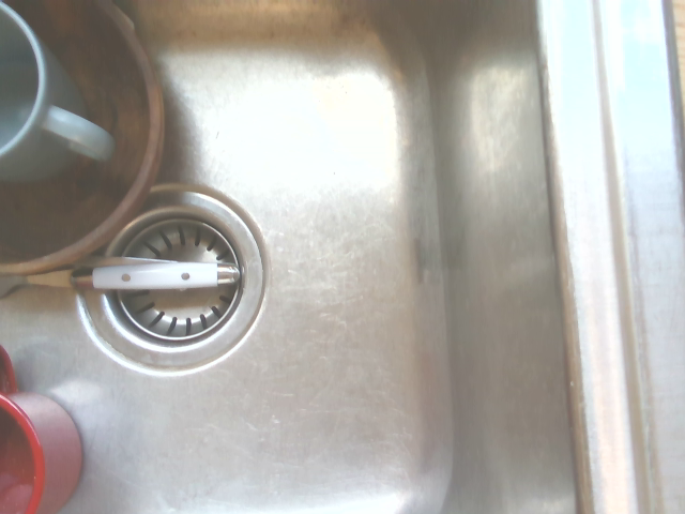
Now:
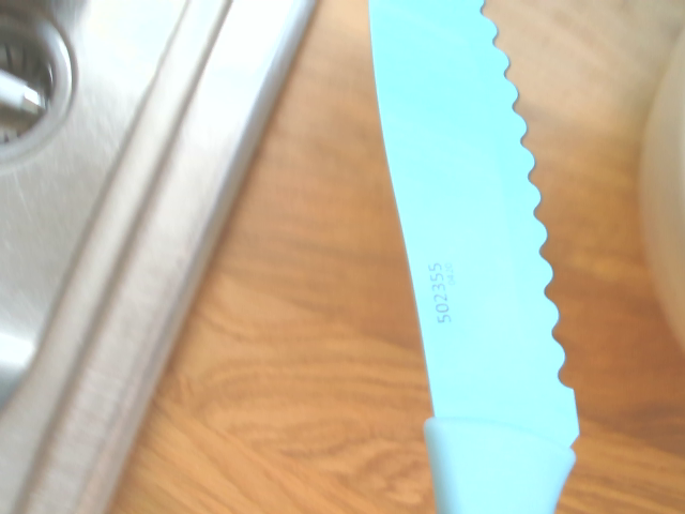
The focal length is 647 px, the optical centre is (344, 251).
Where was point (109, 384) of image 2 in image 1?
out of view
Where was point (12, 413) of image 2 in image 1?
out of view
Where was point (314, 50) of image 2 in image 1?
out of view
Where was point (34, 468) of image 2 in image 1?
out of view
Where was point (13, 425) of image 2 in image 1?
out of view
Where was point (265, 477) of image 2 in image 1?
out of view
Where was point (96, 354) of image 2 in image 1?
out of view
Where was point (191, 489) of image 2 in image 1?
out of view
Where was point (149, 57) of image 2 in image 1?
[568, 223]
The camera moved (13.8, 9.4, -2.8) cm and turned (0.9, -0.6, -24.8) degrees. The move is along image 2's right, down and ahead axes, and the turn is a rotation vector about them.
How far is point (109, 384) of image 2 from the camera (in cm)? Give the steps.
In image 1: out of view, so can't triangulate
Depth by eye ~ 22.0 cm
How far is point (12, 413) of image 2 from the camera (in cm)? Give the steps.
In image 1: out of view, so can't triangulate
Depth by eye ~ 22.2 cm
